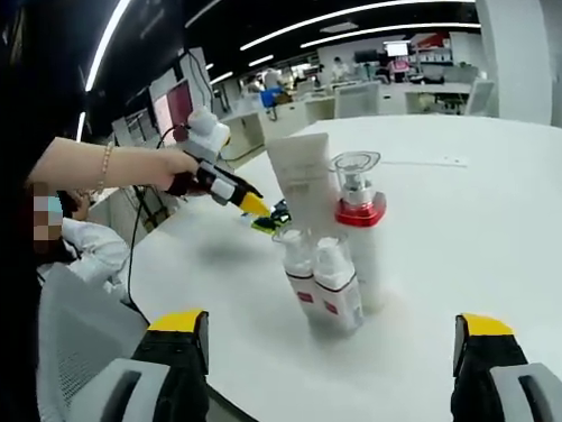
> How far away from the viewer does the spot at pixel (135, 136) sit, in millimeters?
Roughly 3923 millimeters.
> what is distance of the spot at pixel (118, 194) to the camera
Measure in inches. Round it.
Estimated at 61 inches.
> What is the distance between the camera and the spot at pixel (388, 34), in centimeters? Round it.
It's roughly 389 centimeters from the lens.
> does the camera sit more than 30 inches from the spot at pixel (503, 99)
Yes
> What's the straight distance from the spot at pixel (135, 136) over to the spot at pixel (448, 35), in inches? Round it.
Looks like 278 inches.
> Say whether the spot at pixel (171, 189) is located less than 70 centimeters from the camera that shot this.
Yes
